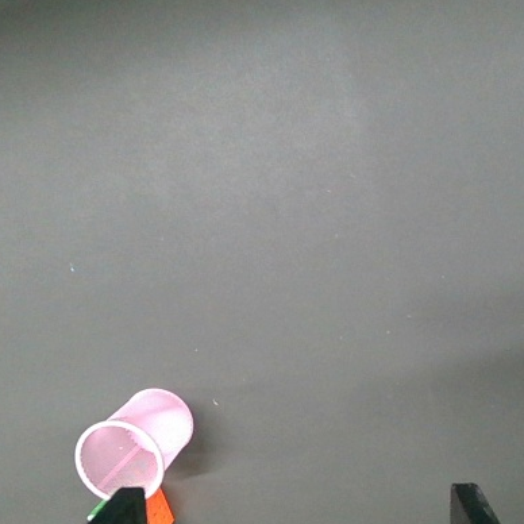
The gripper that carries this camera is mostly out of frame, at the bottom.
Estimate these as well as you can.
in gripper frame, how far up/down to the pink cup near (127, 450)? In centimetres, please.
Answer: 10.8 down
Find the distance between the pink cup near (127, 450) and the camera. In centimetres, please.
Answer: 55.4
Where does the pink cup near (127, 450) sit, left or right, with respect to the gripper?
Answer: left
